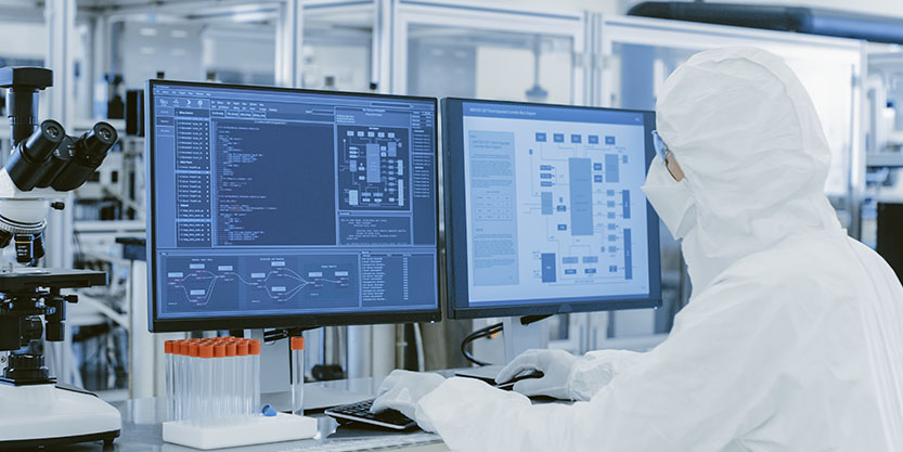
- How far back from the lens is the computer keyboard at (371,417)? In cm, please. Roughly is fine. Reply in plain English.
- The computer keyboard at (371,417) lies at roughly 242 cm from the camera.
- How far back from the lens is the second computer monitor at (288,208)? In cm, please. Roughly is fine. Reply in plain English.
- The second computer monitor at (288,208) lies at roughly 253 cm from the camera.
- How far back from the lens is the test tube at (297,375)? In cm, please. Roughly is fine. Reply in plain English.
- The test tube at (297,375) lies at roughly 250 cm from the camera.
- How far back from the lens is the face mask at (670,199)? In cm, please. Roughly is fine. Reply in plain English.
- The face mask at (670,199) lies at roughly 228 cm from the camera.
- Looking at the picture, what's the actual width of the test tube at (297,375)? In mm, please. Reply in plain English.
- The test tube at (297,375) measures 19 mm across.
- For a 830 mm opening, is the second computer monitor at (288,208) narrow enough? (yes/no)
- yes
